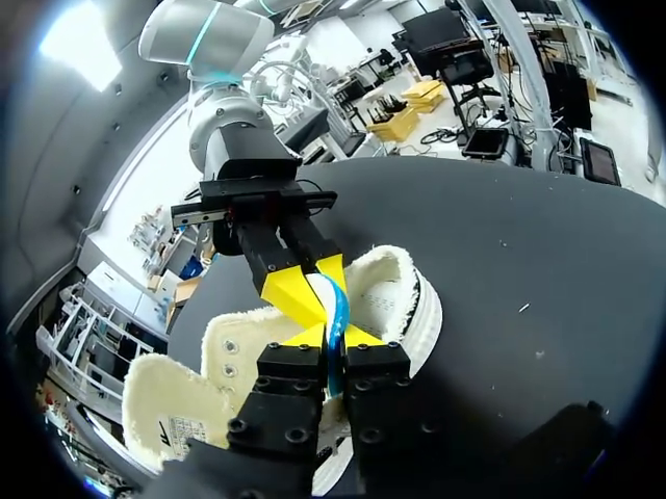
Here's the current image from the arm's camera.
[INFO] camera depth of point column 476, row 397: 0.087 meters
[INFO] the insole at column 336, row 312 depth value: 0.106 meters
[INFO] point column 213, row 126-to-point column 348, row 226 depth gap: 0.108 meters
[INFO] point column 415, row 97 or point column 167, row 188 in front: point column 415, row 97
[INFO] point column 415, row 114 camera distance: 1.948 meters
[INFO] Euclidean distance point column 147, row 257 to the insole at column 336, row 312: 5.178 meters
